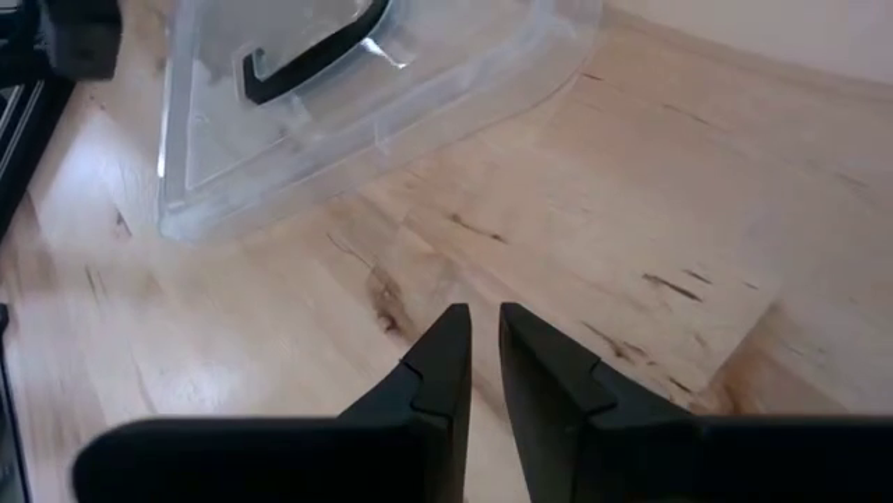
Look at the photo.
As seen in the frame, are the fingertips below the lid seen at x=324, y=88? yes
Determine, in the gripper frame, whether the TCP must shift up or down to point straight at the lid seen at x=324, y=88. up
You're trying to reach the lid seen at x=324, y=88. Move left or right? left
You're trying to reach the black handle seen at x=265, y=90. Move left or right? left
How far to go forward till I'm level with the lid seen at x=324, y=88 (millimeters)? 144
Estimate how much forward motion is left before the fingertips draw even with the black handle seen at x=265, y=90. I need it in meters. 0.167
